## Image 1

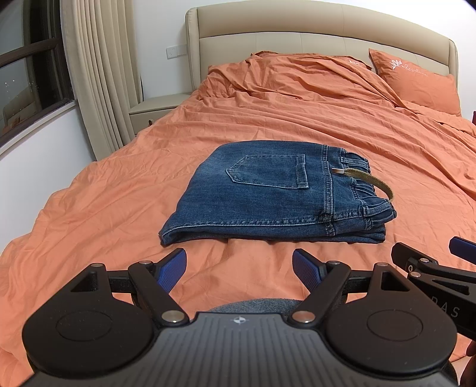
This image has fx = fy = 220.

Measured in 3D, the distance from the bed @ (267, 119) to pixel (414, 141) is 47.4 cm.
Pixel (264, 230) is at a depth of 28.8 cm.
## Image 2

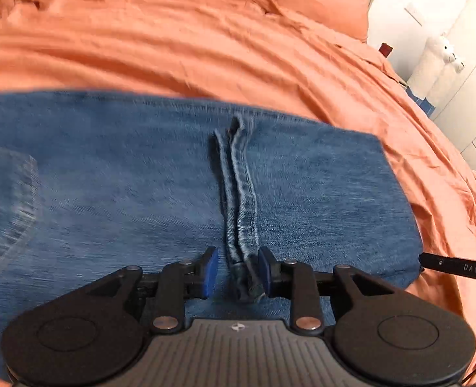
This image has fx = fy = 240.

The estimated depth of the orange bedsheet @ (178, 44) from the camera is 31.1 cm.
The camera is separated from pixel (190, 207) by 17.8 cm.
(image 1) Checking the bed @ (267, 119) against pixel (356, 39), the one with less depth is the bed @ (267, 119).
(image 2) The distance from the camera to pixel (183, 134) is 21.9 cm.
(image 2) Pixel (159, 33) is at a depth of 32.1 cm.
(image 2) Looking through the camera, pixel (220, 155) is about 21.2 cm away.
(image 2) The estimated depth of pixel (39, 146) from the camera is 15.3 cm.
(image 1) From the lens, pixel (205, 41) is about 113.2 cm away.
